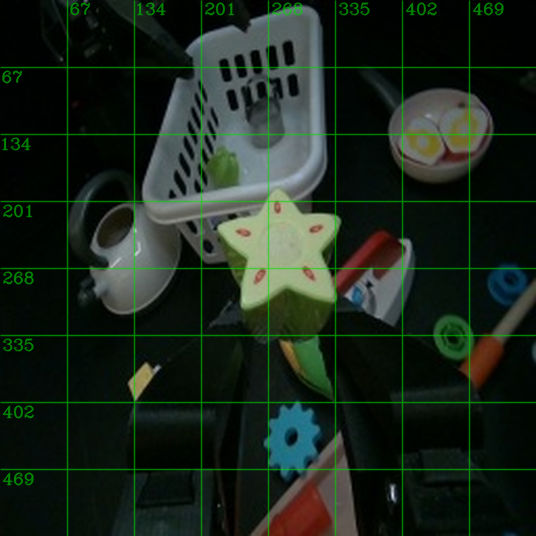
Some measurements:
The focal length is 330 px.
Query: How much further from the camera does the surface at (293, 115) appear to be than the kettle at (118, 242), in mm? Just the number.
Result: 108
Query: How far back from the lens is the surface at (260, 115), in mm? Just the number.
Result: 494
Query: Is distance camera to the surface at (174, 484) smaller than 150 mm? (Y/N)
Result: Y.
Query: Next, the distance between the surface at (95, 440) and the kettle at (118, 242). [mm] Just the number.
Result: 180
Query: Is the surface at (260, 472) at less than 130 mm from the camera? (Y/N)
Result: N.
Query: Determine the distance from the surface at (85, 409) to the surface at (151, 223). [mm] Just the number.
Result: 181
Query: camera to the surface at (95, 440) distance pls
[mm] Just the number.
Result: 353
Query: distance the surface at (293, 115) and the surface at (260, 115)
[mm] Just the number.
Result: 66
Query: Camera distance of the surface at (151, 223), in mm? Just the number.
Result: 414
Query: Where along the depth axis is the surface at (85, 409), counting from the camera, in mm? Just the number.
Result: 375
